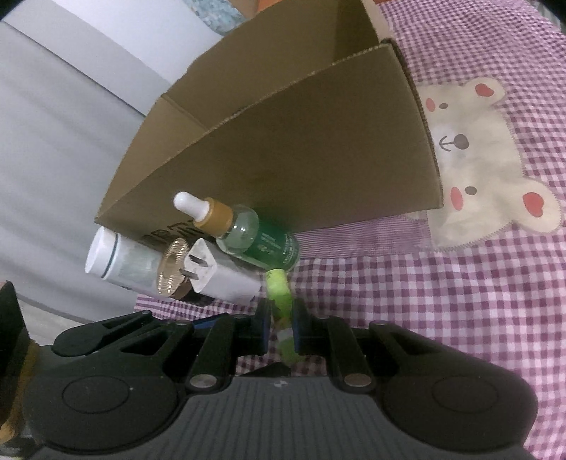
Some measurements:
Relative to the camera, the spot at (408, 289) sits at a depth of 14 centimeters.
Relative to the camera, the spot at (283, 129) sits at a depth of 10 centimeters.
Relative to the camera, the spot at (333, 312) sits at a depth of 16 centimeters.
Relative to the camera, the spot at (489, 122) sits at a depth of 14 centimeters.
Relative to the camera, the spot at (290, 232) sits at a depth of 21 centimeters.
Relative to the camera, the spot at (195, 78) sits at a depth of 30 centimeters.
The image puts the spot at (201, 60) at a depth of 27 centimeters.
